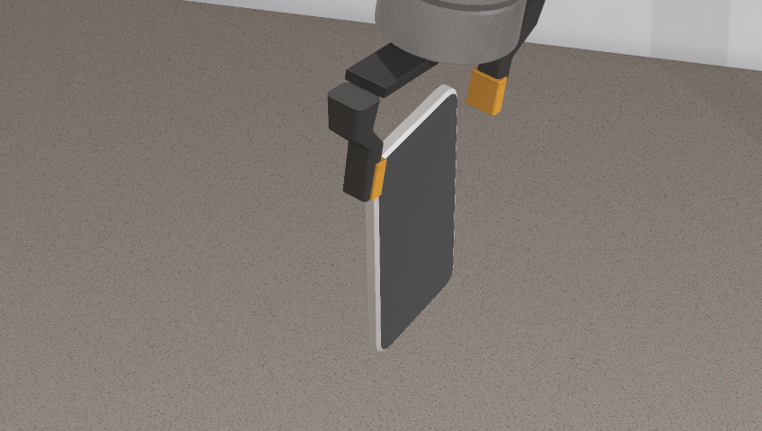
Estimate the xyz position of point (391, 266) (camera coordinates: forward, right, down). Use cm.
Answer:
(98.0, 0.5, 2.5)

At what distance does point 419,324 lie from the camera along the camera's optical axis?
2713 mm

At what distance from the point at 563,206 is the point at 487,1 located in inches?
88.69

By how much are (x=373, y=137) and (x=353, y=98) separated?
2.5cm

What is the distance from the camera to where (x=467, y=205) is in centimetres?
313.1

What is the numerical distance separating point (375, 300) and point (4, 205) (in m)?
2.251

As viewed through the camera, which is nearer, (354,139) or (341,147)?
(354,139)

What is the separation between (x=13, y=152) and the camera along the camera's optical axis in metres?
3.393

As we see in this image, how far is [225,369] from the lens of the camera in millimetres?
2590

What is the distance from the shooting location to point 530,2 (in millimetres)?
965

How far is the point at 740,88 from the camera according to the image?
366.8 centimetres

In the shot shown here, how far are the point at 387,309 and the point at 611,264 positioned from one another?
1929mm

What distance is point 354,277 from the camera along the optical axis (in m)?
2.869

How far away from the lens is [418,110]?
94.0cm

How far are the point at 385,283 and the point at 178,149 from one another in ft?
8.008

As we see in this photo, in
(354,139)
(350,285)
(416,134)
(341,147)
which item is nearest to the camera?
(354,139)

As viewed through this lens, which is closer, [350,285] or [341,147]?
[350,285]

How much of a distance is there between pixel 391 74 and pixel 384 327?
170mm

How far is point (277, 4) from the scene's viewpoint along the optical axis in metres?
4.195

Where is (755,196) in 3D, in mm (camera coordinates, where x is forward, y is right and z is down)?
(3151, 589, -30)

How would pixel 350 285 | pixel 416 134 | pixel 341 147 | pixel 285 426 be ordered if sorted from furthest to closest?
pixel 341 147
pixel 350 285
pixel 285 426
pixel 416 134

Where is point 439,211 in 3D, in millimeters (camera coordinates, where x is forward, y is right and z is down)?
(1001, 29, -2)

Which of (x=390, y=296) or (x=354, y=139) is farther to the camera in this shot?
(x=390, y=296)
